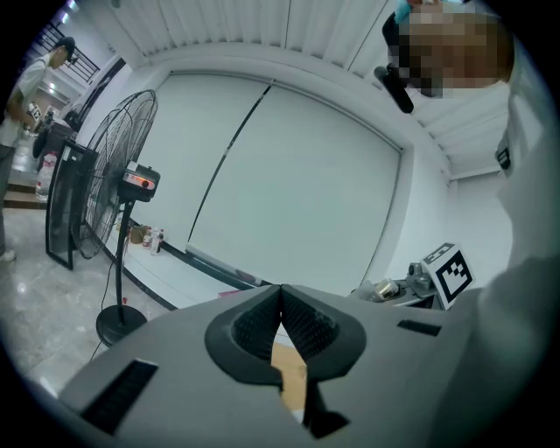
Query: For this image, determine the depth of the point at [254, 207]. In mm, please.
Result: 1098 millimetres
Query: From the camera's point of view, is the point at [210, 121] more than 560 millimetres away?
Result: Yes
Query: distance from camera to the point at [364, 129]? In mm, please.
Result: 1178 millimetres
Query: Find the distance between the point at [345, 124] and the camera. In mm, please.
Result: 1158 millimetres
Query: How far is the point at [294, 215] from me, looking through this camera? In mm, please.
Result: 1125 millimetres
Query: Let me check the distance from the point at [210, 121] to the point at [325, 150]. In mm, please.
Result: 1197 millimetres
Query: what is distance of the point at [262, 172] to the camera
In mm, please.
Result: 1100 millimetres
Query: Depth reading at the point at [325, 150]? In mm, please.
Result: 1142 millimetres
